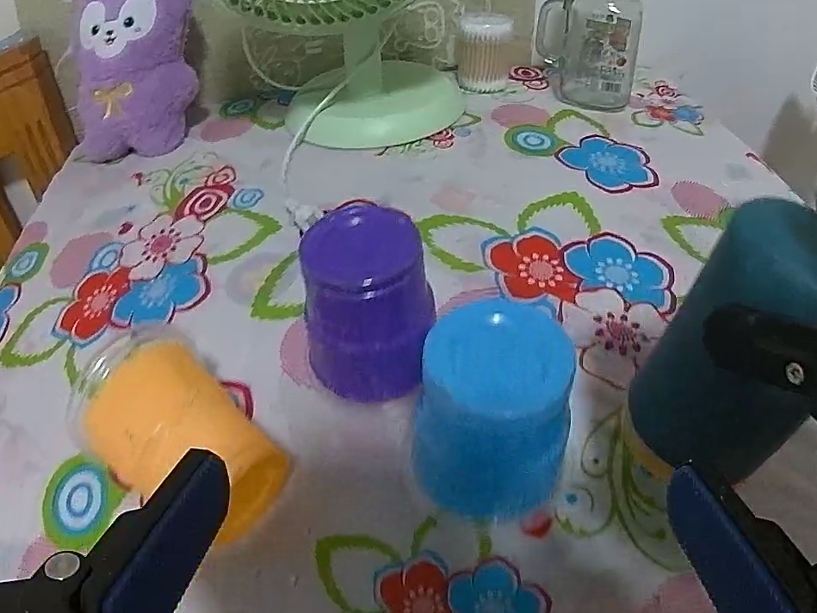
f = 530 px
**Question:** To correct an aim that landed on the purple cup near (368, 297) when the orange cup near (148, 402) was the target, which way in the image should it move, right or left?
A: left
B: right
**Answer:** A

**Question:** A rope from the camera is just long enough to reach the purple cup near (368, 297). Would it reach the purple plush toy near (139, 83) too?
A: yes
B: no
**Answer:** B

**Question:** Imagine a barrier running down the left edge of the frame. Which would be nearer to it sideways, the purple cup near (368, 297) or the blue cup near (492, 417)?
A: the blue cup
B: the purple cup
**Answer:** B

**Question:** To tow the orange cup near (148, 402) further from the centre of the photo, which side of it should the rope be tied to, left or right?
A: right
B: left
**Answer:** B

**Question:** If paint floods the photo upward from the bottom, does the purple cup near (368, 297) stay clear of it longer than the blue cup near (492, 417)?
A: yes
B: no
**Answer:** A

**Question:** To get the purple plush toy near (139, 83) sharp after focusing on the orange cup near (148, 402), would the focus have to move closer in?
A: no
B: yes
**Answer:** A

